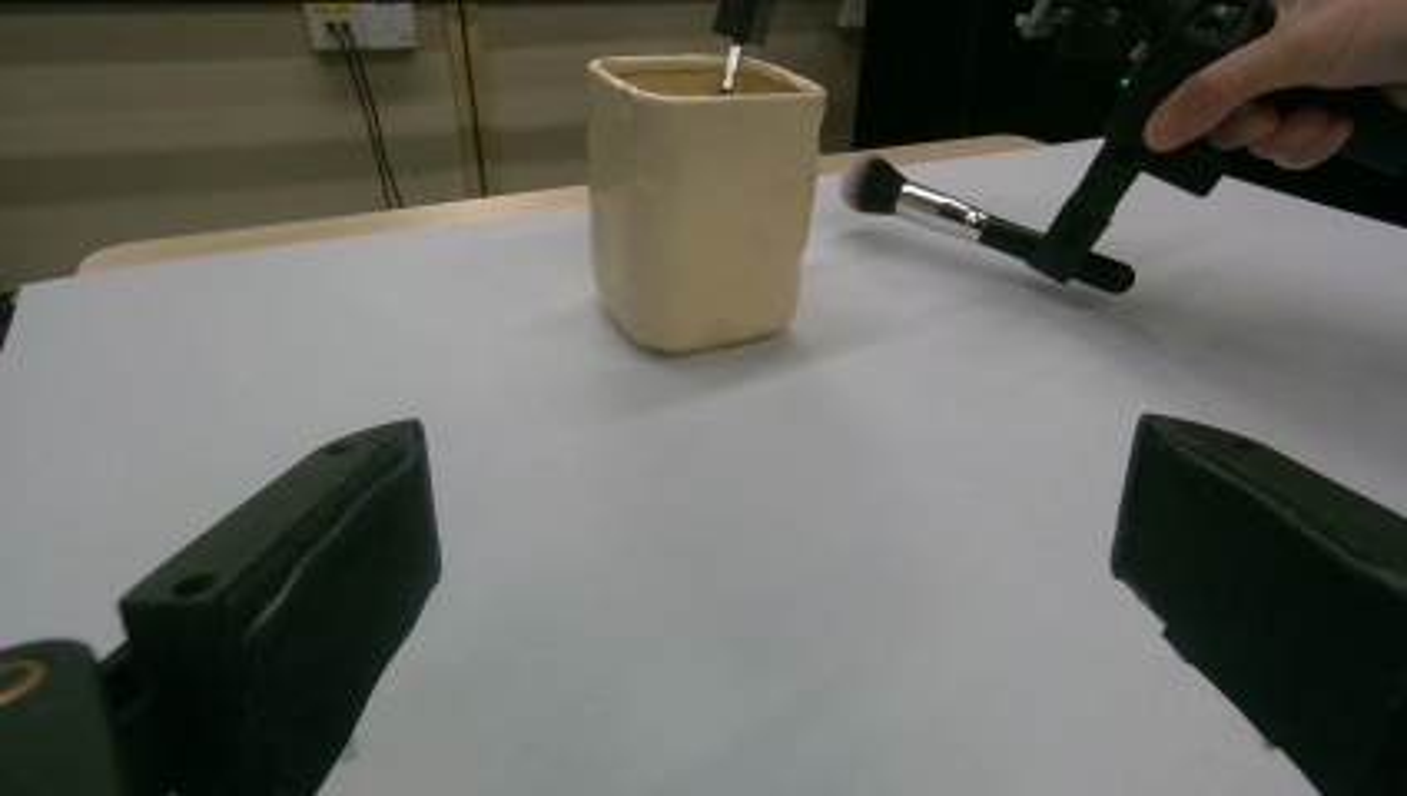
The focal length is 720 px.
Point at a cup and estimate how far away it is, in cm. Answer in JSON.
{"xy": [701, 154], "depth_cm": 26.2}
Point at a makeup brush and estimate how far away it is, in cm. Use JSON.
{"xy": [877, 190], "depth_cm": 41.4}
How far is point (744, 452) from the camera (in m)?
0.265
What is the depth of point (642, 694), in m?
0.183
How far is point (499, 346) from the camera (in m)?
0.317
